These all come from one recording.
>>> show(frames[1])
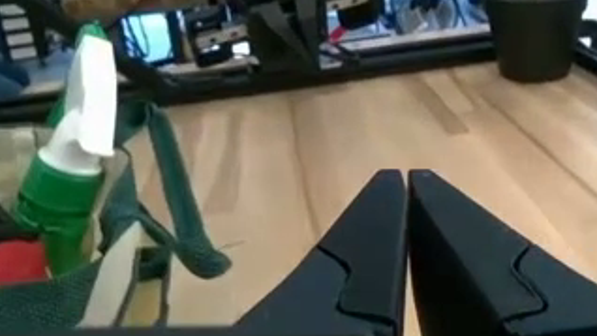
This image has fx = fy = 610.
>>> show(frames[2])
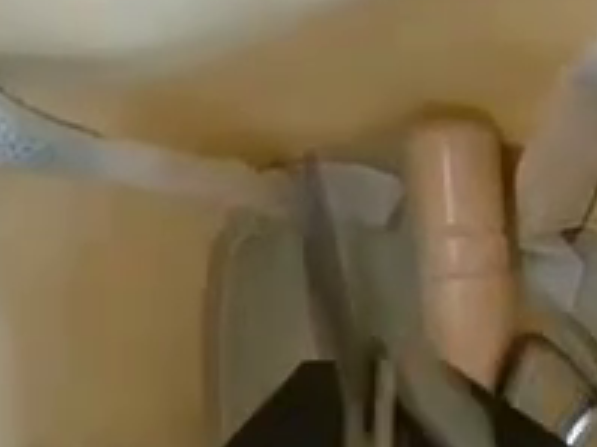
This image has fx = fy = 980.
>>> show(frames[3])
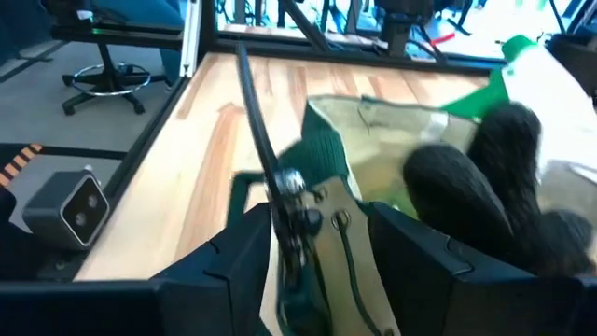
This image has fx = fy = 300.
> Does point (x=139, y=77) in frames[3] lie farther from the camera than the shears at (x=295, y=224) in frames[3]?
yep
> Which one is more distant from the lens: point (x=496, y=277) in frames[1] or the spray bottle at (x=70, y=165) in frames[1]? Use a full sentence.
Between point (x=496, y=277) in frames[1] and the spray bottle at (x=70, y=165) in frames[1], the one lying at greater depth is the spray bottle at (x=70, y=165) in frames[1].
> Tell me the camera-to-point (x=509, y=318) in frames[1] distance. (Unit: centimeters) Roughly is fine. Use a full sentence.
Point (x=509, y=318) in frames[1] appears at a camera distance of 6 centimeters.
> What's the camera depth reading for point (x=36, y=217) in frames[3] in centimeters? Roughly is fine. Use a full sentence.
Along the camera's viewing axis, point (x=36, y=217) in frames[3] is 20 centimeters out.
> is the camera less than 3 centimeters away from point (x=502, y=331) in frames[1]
nope
